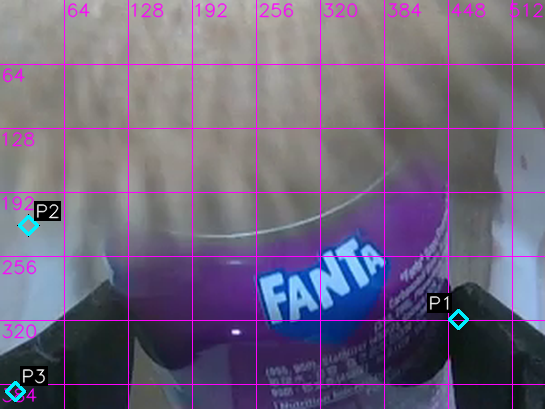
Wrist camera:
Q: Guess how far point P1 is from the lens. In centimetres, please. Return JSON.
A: {"estimate_cm": 13.1}
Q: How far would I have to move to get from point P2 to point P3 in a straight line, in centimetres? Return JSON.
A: {"estimate_cm": 11.4}
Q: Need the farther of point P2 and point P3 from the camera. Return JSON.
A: {"estimate": "point P2"}
